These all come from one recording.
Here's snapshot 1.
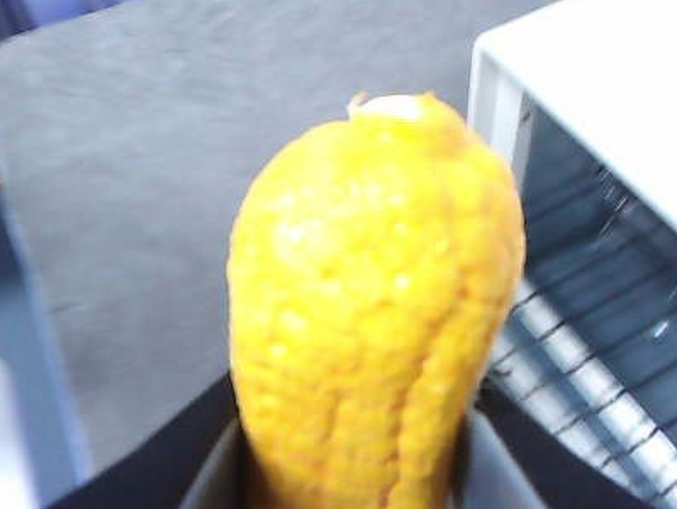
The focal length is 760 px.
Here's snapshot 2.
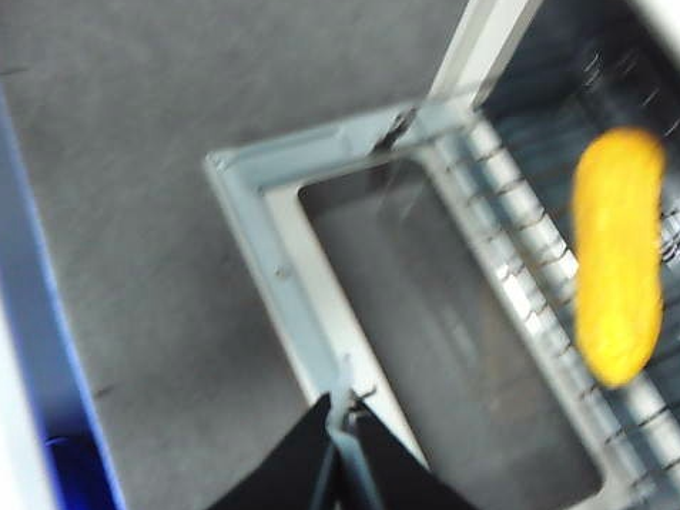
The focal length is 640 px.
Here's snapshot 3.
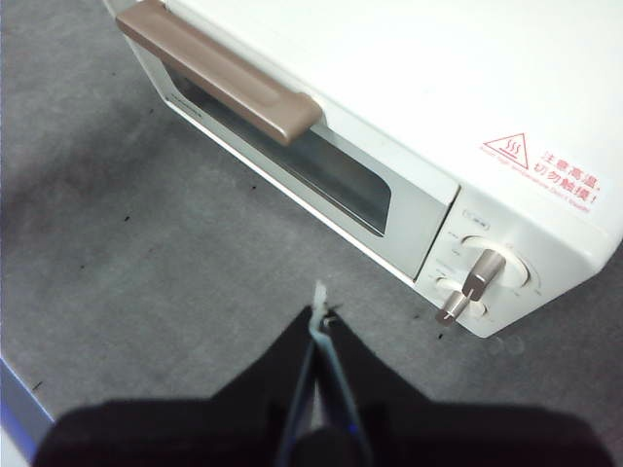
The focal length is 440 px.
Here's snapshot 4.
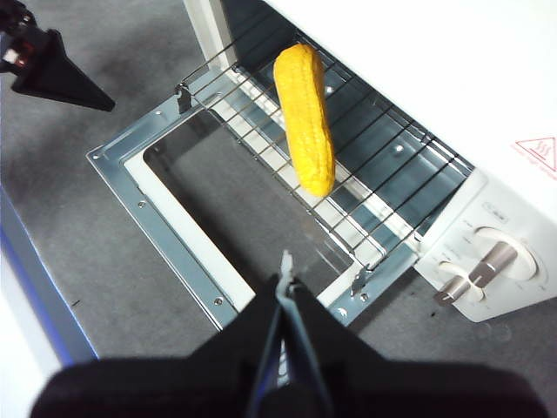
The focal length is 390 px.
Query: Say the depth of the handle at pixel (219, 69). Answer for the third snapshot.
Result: About 23.3 centimetres
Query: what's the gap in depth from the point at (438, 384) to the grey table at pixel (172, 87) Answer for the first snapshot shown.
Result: About 57.2 centimetres
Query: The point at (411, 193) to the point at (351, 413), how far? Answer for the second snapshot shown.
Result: About 32.6 centimetres
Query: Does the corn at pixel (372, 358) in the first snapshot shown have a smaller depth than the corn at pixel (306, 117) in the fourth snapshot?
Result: Yes
